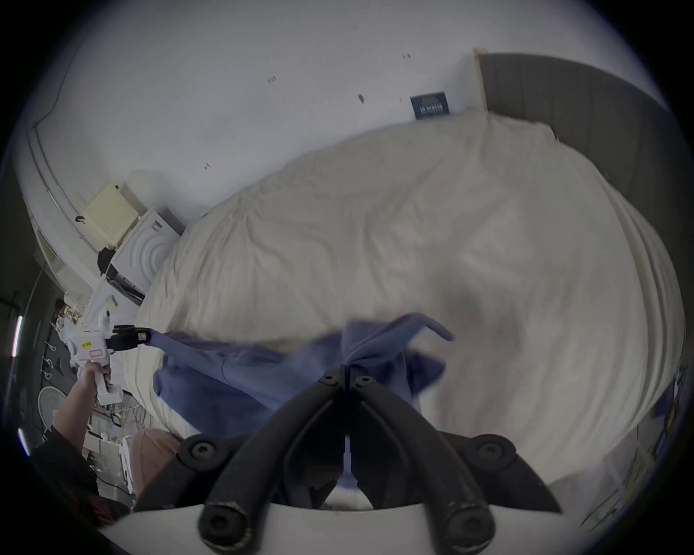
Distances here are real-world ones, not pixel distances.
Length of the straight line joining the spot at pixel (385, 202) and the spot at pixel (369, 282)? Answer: As the crow flies, the spot at pixel (385, 202) to the spot at pixel (369, 282) is 0.185 m.
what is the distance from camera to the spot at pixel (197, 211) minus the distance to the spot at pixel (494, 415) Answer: Subtracting the depth of the spot at pixel (494, 415) from that of the spot at pixel (197, 211) gives 1.106 m.
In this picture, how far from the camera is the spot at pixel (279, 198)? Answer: The z-distance from the camera to the spot at pixel (279, 198) is 0.643 m.
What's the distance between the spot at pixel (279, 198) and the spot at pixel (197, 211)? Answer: Straight-line distance, the spot at pixel (279, 198) to the spot at pixel (197, 211): 1.119 m.
